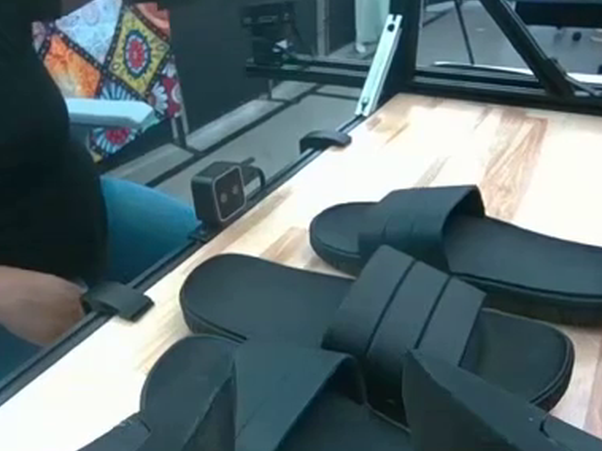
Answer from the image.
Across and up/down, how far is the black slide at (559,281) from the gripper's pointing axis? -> Right by 7.3 in / down by 2.8 in
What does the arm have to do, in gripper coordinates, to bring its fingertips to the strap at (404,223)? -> Right by 3.3 in / down by 1.5 in / forward by 10.8 in
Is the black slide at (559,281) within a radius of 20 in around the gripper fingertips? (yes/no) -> Yes
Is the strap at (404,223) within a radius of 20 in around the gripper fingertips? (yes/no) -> Yes
